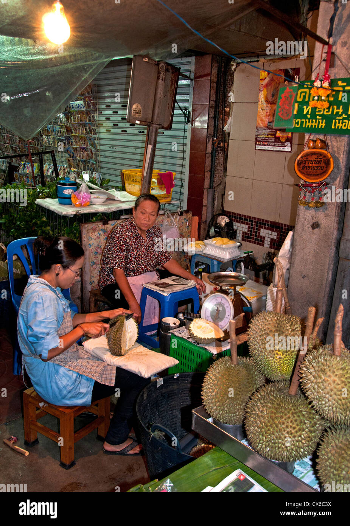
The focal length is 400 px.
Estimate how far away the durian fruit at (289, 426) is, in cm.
125.3
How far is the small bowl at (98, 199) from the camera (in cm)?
478.1
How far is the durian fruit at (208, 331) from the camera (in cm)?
262.9
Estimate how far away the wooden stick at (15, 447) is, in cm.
282.0
